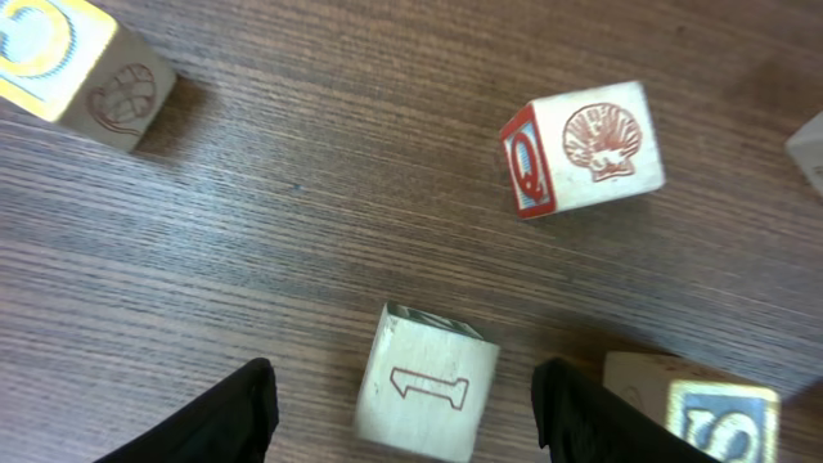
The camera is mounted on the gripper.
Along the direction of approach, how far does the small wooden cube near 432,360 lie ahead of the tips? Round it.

0.01 m.

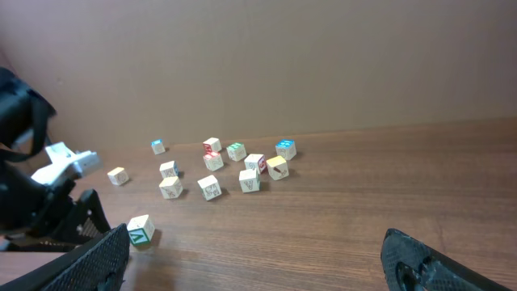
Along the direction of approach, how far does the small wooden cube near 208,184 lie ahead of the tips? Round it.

0.32 m.

